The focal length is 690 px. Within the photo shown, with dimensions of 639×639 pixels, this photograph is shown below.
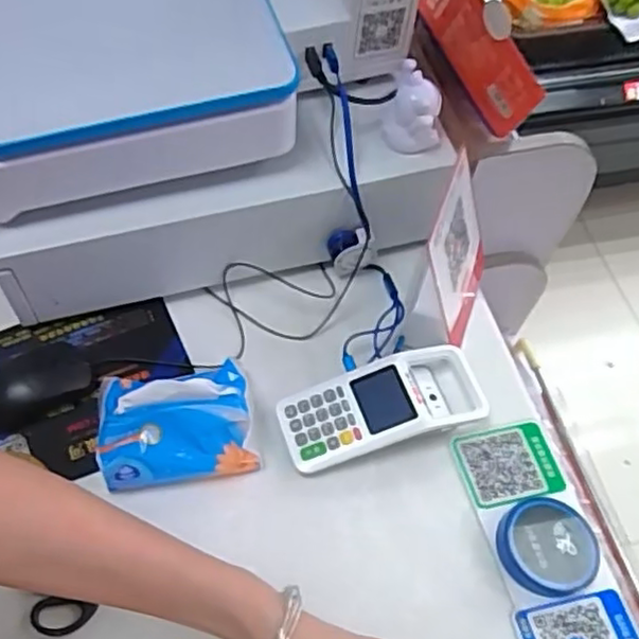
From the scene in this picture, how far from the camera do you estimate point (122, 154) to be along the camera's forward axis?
1.782 ft

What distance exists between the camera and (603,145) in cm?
147.7

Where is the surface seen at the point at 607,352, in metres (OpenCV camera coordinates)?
(0.591, 0.085, 1.544)

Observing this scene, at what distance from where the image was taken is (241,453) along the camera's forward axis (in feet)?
1.83

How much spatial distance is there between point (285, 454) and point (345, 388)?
0.08 metres

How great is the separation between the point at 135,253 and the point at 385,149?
0.779ft

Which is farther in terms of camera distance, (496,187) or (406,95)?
(496,187)

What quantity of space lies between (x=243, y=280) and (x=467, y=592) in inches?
13.67

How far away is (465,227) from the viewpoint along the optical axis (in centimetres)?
64.8

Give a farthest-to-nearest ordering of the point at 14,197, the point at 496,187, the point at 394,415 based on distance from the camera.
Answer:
the point at 496,187
the point at 394,415
the point at 14,197

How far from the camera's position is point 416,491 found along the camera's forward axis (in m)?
0.59

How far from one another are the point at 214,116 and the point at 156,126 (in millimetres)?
45

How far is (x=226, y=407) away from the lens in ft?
1.79

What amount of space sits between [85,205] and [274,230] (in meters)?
0.17

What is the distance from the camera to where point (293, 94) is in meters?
0.56

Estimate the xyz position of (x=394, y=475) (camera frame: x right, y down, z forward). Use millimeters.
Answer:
(61, 139, 596)

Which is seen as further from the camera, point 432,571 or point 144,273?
point 144,273

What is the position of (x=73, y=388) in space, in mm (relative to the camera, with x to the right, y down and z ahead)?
(-220, 63, 583)

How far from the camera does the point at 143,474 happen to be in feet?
1.76

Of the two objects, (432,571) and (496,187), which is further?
(496,187)

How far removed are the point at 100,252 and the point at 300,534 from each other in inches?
11.44

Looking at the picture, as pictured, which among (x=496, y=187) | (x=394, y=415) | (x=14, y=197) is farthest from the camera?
(x=496, y=187)

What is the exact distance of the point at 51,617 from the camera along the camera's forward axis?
19.21 inches
